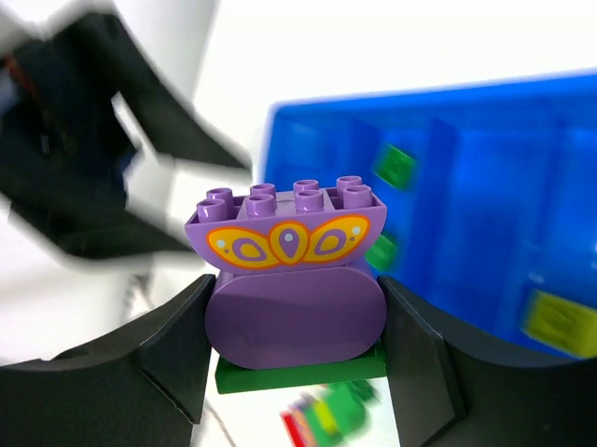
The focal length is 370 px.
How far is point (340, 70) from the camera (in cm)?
43.5
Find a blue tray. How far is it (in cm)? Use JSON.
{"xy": [492, 221], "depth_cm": 29.6}
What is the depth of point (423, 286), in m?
0.32
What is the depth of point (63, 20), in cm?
18.6
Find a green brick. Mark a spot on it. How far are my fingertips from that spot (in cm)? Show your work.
Where the fingertips would meet: at (298, 281), depth ≈ 14.9 cm
Green brick: at (395, 169), depth ≈ 34.6 cm
Ahead = object depth - fingertip depth = 34.6 - 14.9 = 19.7 cm
Right of the fingertips ≈ 8.7 cm
Down from the fingertips ≈ -7.7 cm
Distance = √(ahead² + right² + down²) = √(19.7² + 8.7² + (-7.7)²) = 22.9 cm
